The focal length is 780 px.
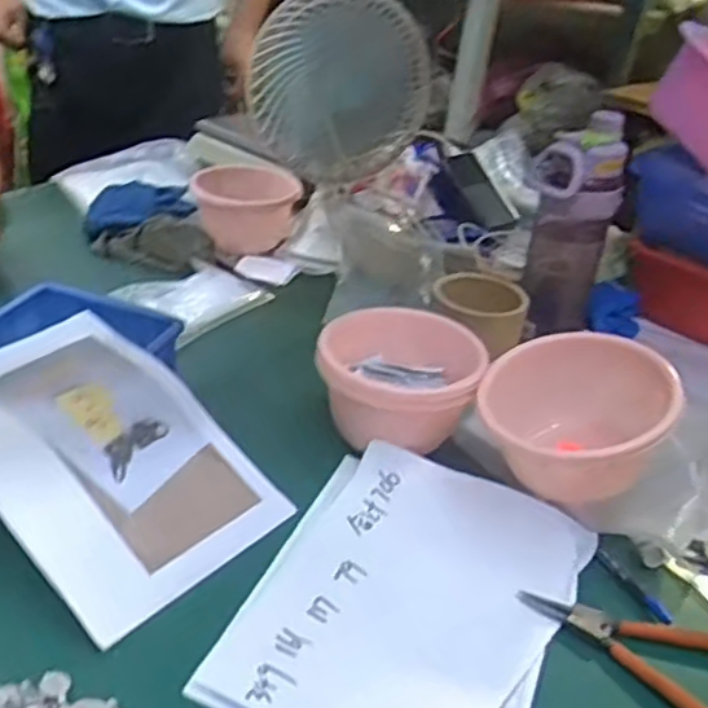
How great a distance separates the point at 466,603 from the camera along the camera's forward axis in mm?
607

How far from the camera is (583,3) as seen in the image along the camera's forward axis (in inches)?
93.87

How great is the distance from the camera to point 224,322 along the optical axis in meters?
0.973

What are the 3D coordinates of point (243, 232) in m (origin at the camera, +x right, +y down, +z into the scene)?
(-0.158, -0.168, 1.110)

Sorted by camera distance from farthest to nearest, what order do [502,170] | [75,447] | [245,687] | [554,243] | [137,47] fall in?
[137,47] → [502,170] → [554,243] → [75,447] → [245,687]

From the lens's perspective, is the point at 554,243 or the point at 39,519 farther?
the point at 554,243

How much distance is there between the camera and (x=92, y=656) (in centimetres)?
50.5

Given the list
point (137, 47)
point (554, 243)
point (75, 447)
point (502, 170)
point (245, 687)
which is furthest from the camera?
point (137, 47)

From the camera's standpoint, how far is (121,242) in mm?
1070

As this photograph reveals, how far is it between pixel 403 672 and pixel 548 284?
0.529 m

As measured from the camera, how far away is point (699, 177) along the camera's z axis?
94.5cm

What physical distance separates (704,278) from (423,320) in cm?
39.4

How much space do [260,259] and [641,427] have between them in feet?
1.888

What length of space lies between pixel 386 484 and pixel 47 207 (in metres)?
0.808

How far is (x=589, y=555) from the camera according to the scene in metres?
0.642

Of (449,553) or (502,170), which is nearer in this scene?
(449,553)

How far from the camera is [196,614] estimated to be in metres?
0.559

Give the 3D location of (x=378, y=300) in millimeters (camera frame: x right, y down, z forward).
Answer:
(29, -69, 1089)

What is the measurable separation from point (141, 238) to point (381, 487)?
0.556 metres

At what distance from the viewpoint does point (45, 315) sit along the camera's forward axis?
80.0 centimetres

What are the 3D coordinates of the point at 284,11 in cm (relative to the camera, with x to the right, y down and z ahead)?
(-8.7, -39.8, 96.0)

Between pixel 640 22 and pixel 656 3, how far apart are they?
0.075m

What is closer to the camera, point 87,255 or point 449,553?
point 449,553
